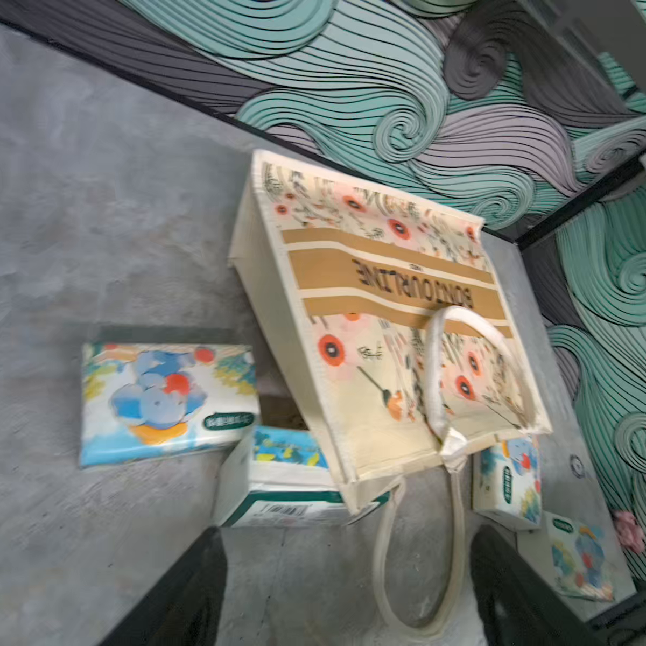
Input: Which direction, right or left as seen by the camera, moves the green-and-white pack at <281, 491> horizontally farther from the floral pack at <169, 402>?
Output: Right.
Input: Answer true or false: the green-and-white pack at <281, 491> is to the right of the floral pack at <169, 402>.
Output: True.
